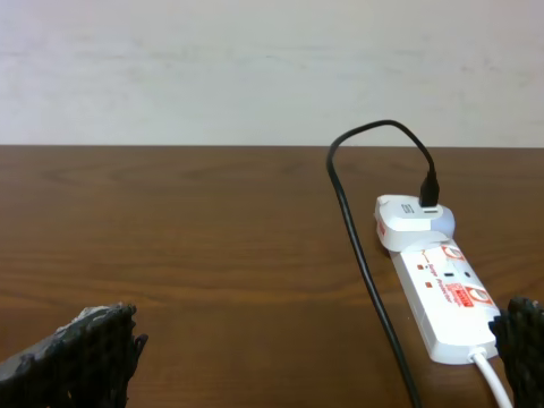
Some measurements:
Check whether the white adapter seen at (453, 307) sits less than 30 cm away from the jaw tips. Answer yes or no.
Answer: yes
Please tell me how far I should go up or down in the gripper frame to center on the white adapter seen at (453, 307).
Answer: 12.4 cm down
